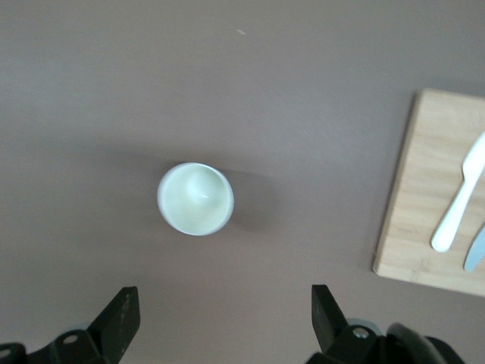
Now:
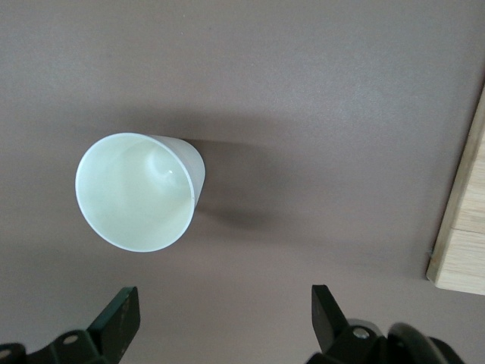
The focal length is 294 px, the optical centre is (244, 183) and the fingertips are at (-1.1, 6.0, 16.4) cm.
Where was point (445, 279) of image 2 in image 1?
[383, 270]
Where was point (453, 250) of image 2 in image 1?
[387, 250]
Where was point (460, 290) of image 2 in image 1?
[393, 278]
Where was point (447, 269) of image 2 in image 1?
[384, 263]
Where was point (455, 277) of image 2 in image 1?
[389, 268]
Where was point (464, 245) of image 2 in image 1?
[394, 247]
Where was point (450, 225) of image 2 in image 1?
[386, 234]
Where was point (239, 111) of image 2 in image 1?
[252, 152]
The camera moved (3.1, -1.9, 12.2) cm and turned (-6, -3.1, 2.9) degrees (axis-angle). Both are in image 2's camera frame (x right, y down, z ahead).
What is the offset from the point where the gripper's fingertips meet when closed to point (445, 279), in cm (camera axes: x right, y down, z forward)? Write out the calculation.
Same point in image 1: (383, 270)
Lens distortion: small
Corrected for the turn = (383, 270) rotated by (6, 3.1, -2.9) degrees = (403, 232)
Parallax in y = 232 − 279 = -47 px
Pixels from centre = 232 − 183 = 49 px
Depth = (focal length × move down − pixels from centre × move ahead) / parallax = (294 × (-1.9) − 49 × 12.2) / (-47) = (-558.6 − 597.8) / (-47) = -1156.4 / (-47) = 24.6 cm
Right of the camera ≈ 17.0 cm
Down from the camera ≈ 8.2 cm
Offset = (right, down, depth) − fingertips = (17.0, 8.2, 24.6) − (-1.1, 6.0, 16.4) = (18.1, 2.2, 8.2) cm
Is that point where the fingertips would close? no
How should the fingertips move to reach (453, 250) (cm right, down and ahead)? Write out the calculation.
Same point in image 1: (387, 250)
Lens distortion: small
Corrected for the turn = (387, 250) rotated by (6, 3.1, -2.9) degrees = (407, 212)
Parallax in x = 407 − 453 = -46 px
Pixels from centre = 407 − 244 = 163 px
Depth = (focal length × move right − pixels from centre × move ahead) / parallax = (294 × 3.1 − 163 × 12.2) / (-46) = (911.4 − 1988.6) / (-46) = -1077.2 / (-46) = 23.4 cm
Right of the camera ≈ 16.8 cm
Down from the camera ≈ 5.5 cm
Offset = (right, down, depth) − fingertips = (16.8, 5.5, 23.4) − (-1.1, 6.0, 16.4) = (17.9, -0.5, 7.0) cm
Is that point where the fingertips would close? no
